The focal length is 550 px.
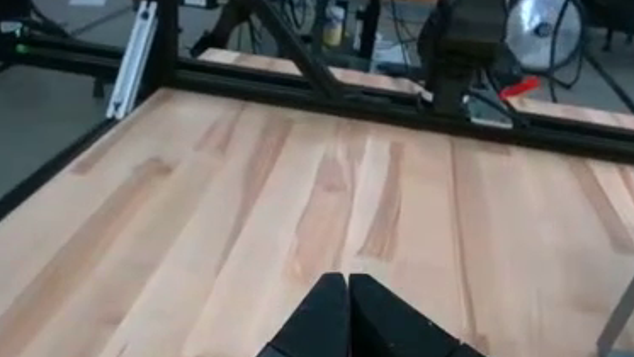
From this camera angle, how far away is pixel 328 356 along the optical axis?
0.229ft

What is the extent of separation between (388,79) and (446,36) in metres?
0.184

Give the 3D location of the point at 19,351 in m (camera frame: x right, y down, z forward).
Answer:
(-0.180, 0.104, 0.325)

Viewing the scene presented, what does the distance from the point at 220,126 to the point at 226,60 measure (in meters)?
0.218

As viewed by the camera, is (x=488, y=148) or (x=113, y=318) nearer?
(x=113, y=318)

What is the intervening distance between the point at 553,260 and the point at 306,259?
0.213m

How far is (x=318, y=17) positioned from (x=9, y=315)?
2757mm

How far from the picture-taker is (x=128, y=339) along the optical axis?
343 mm

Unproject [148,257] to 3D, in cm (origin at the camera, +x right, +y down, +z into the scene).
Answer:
(-12.8, 6.0, 41.7)

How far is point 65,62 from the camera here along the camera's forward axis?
2.393 ft

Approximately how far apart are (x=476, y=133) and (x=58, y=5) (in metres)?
4.050

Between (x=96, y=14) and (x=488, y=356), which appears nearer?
(x=488, y=356)

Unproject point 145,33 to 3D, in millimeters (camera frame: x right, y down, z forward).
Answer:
(-203, -171, 659)

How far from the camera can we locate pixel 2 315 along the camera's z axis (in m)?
0.348

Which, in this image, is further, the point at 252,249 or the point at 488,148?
the point at 488,148

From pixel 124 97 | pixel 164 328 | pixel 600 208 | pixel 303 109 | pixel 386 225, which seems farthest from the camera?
pixel 303 109

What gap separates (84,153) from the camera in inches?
21.38

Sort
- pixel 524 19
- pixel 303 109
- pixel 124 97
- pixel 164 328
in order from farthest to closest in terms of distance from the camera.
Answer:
pixel 524 19
pixel 303 109
pixel 124 97
pixel 164 328

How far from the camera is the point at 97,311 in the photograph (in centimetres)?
36.1

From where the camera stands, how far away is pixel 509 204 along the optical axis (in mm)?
550

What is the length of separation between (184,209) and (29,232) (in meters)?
0.123

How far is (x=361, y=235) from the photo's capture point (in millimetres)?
474

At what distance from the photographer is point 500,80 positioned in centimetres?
70.5
